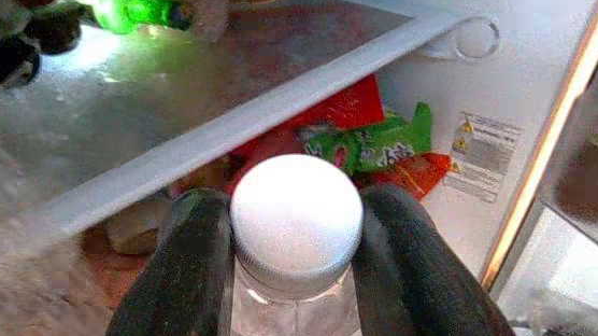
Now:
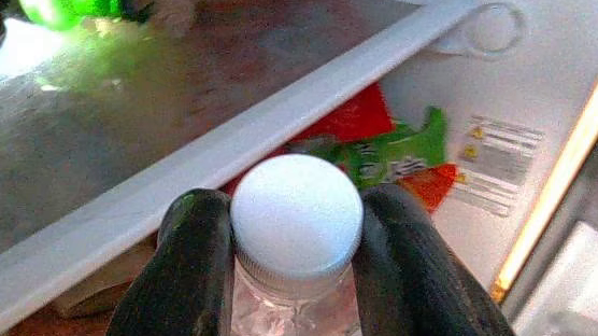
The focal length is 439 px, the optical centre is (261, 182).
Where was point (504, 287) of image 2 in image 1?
[495, 269]
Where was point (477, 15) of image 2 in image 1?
[460, 26]
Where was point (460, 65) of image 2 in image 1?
[446, 67]
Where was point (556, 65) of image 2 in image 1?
[528, 69]
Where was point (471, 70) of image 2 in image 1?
[459, 72]
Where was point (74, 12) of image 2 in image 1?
[133, 20]
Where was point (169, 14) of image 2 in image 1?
[206, 22]
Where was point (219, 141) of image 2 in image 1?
[235, 119]
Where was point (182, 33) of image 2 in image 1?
[216, 38]
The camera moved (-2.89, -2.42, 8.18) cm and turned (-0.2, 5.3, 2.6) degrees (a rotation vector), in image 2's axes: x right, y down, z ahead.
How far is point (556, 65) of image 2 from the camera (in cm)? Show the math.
In image 1: (528, 69)
Lens distortion: small
Corrected for the turn = (528, 69) rotated by (0.2, -5.3, -2.6) degrees = (470, 62)
Parallax in x = 470 - 556 = -86 px
Pixels from centre = 470 - 261 = 209 px
Depth = (focal length × move right - pixels from centre × move ahead) / parallax = (439 × (-2.89) - 209 × 8.18) / (-86) = (-1268.71 - 1709.62) / (-86) = -2978.33 / (-86) = 34.6 cm
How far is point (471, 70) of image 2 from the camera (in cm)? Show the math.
In image 1: (459, 72)
Lens distortion: small
Corrected for the turn = (459, 72) rotated by (0.2, -5.3, -2.6) degrees = (407, 67)
Parallax in x = 407 - 471 = -64 px
Pixels from centre = 407 - 261 = 146 px
Depth = (focal length × move right - pixels from centre × move ahead) / parallax = (439 × (-2.89) - 146 × 8.18) / (-64) = (-1268.71 - 1194.28) / (-64) = -2462.99 / (-64) = 38.5 cm
